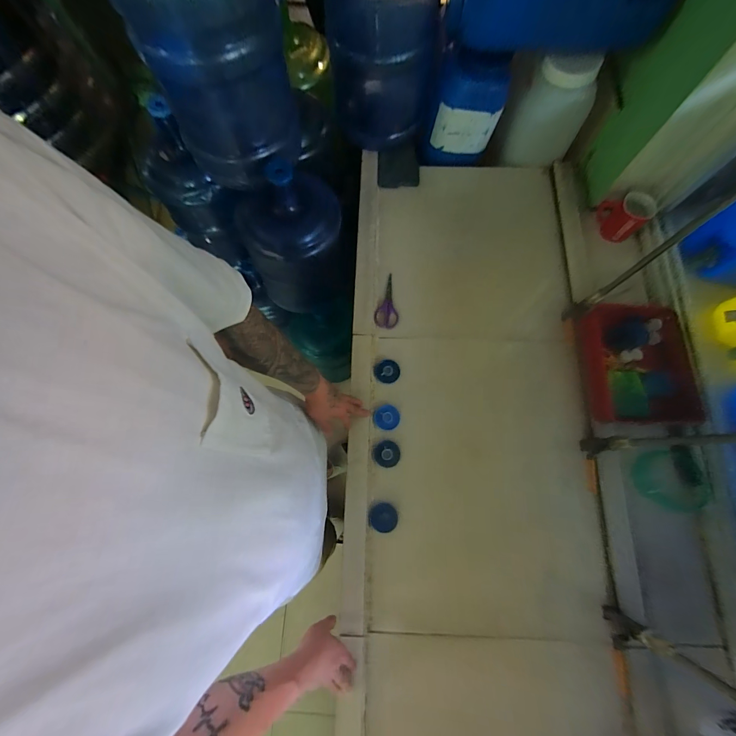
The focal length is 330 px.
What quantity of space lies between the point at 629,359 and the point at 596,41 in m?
0.706

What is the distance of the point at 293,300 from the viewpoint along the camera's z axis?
1.017m

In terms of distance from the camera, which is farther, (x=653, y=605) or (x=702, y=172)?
(x=702, y=172)

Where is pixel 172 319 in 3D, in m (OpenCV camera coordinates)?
(-0.137, -0.034, 0.232)

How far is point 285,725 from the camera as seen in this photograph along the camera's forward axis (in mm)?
1190

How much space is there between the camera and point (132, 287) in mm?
200

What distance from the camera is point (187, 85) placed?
1.807 ft

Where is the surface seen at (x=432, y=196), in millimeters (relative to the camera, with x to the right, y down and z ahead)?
(179, -477, 922)

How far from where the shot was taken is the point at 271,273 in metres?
0.897

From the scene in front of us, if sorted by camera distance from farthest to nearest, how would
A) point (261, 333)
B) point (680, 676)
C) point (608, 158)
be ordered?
1. point (608, 158)
2. point (680, 676)
3. point (261, 333)

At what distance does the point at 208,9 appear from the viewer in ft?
1.530

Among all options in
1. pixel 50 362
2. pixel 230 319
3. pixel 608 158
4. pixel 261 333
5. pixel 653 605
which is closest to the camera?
pixel 50 362

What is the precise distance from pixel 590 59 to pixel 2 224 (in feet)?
3.626

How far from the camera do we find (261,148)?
0.695 metres

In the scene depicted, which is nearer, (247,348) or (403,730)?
(247,348)

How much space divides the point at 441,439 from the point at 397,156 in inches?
29.93

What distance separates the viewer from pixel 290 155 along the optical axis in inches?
29.87

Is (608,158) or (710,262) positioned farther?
(608,158)

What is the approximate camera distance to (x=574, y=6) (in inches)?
26.63

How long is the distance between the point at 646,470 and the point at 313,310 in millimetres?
929

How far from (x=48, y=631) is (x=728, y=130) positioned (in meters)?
1.190

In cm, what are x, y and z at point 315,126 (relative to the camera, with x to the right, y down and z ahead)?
(-14.7, -67.8, 93.2)

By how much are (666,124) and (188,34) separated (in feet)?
3.142
